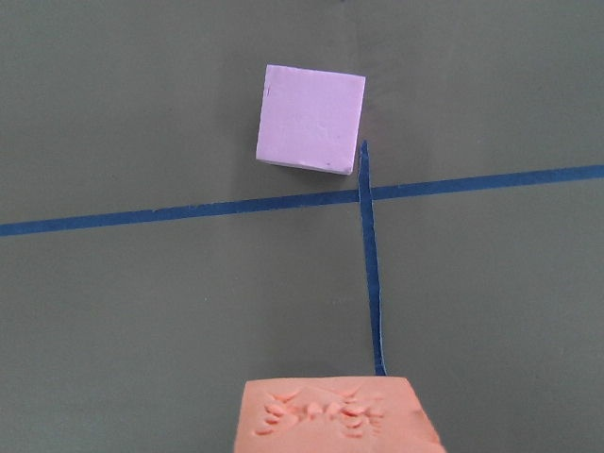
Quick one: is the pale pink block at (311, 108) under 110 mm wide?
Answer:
Yes
